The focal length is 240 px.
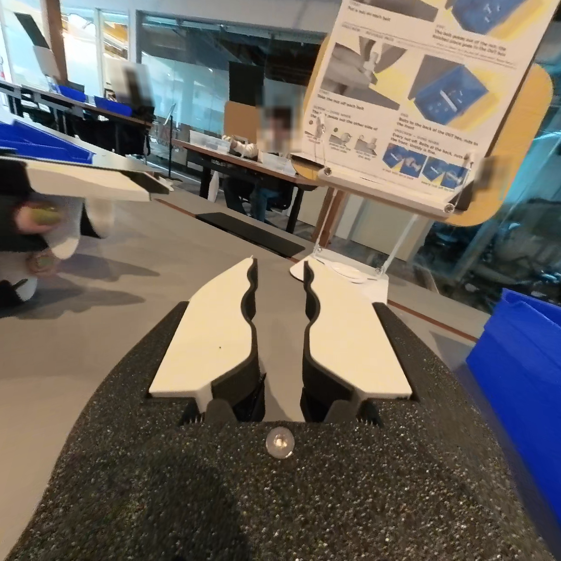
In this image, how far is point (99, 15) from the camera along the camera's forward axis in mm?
4276

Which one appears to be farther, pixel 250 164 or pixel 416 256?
pixel 416 256

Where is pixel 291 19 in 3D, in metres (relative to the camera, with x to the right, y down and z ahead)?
(0.152, -3.531, 3.180)

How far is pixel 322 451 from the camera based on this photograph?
0.047 meters

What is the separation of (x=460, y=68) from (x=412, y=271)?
3.214 m

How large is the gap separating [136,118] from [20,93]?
4.374 feet

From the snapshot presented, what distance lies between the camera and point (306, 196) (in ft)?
12.676

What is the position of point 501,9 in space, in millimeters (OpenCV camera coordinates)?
(307, -377, 327)

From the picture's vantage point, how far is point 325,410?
189 mm

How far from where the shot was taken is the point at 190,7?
3.670m

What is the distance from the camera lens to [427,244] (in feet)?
13.164

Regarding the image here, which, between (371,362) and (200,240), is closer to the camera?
(371,362)

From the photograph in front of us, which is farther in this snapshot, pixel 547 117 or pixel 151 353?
pixel 547 117

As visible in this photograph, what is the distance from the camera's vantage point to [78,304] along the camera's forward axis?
0.706 ft

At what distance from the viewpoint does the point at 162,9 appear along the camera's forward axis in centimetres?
384.4

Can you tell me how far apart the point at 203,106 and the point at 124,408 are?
217.02 inches

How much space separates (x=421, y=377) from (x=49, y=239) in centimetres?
21.1
